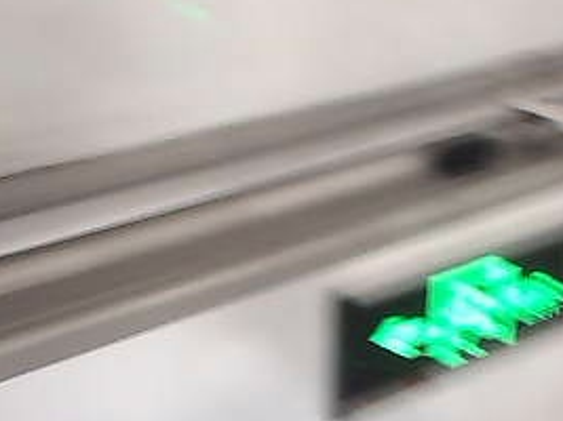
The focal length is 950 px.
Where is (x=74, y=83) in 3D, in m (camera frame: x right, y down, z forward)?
(-0.086, -0.053, 0.391)

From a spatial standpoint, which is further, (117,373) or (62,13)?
(117,373)

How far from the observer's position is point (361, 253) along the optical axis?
0.43 meters

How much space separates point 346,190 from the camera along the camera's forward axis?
46.8 cm

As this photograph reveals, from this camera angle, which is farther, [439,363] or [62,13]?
[439,363]

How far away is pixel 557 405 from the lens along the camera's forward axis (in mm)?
1248

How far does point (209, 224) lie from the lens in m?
0.43

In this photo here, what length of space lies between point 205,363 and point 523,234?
1.316 ft

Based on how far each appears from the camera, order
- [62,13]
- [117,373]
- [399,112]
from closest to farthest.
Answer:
[62,13] < [399,112] < [117,373]

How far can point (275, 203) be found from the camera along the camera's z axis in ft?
1.49

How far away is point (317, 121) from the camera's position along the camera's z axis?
47.1cm

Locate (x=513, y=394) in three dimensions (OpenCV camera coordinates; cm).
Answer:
(28.1, 22.3, 117.7)

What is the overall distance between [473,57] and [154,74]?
0.639 feet

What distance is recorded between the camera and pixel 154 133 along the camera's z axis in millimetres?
425

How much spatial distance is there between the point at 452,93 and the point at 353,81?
0.217ft

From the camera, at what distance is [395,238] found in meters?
0.44

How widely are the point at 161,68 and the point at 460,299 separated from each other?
70.2 centimetres

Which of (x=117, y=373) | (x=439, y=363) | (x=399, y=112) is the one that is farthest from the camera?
(x=439, y=363)

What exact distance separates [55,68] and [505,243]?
2.444 feet

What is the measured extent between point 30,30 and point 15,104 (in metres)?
0.03

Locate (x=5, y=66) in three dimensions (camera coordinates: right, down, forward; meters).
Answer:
(-0.109, -0.057, 0.371)

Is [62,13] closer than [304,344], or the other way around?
[62,13]

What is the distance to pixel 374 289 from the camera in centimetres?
95.6
